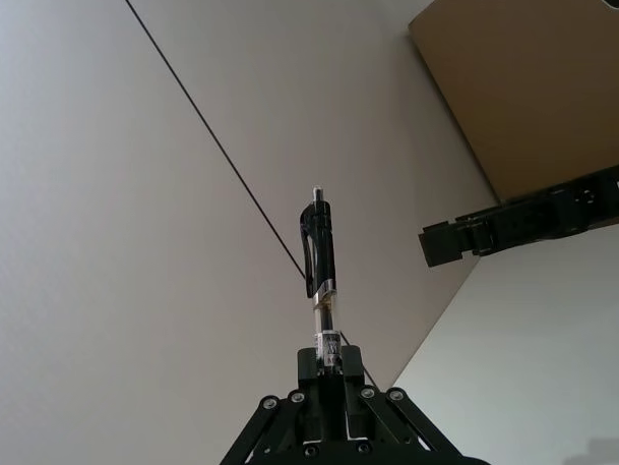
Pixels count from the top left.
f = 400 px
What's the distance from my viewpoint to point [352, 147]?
712 millimeters

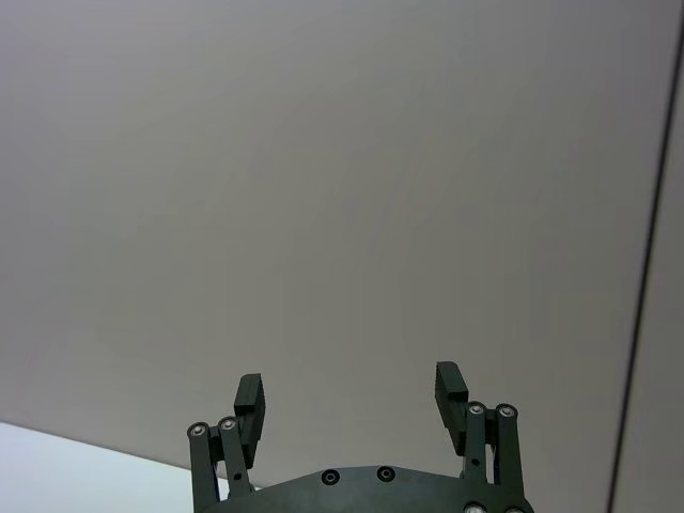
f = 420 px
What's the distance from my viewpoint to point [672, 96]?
280 millimeters

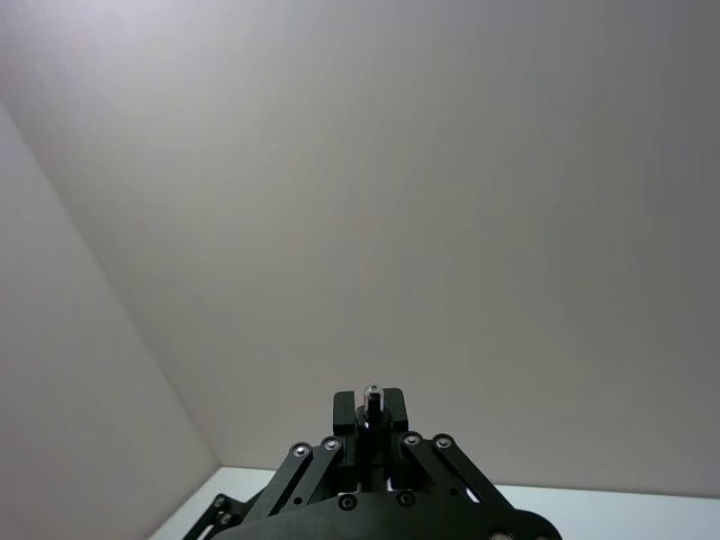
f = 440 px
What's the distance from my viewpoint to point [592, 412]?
453 millimeters

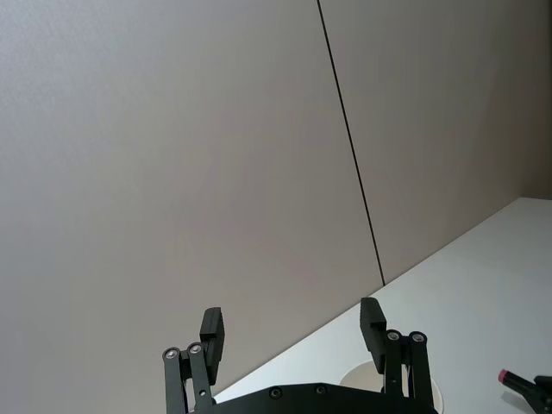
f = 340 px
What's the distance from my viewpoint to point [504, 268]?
566 millimeters

